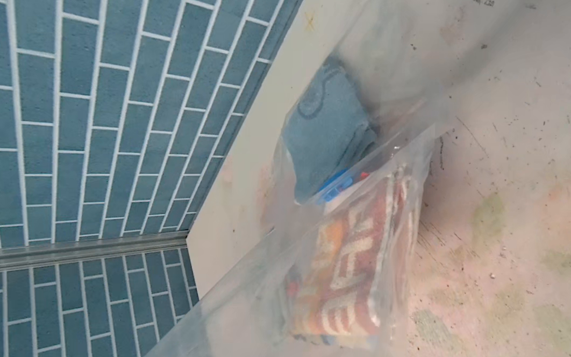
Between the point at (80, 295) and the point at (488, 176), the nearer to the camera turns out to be the point at (488, 176).
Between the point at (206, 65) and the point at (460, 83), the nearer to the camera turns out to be the point at (460, 83).
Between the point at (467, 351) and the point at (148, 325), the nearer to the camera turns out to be the point at (467, 351).
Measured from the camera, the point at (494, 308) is 27.4 centimeters away.
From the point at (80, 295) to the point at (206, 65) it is 56.8 centimeters.
